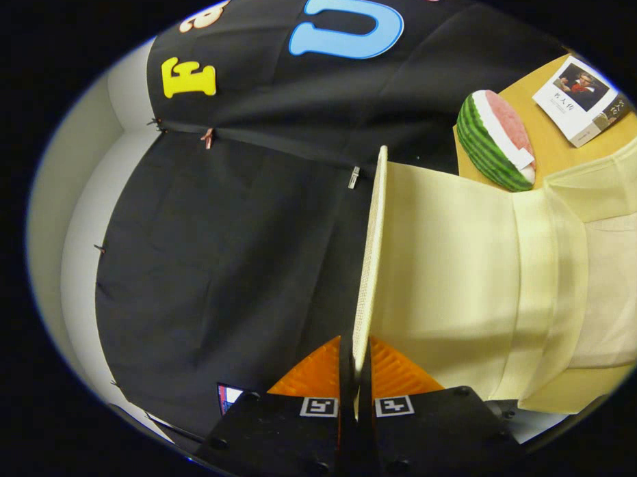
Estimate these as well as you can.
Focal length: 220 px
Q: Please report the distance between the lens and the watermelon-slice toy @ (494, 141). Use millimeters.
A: 276 mm
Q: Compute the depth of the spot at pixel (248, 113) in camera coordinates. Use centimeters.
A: 76.2 cm
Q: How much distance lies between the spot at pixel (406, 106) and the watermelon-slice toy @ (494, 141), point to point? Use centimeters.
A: 45.5 cm
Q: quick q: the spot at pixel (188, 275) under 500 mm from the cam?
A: No
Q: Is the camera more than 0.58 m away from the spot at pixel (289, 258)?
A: Yes
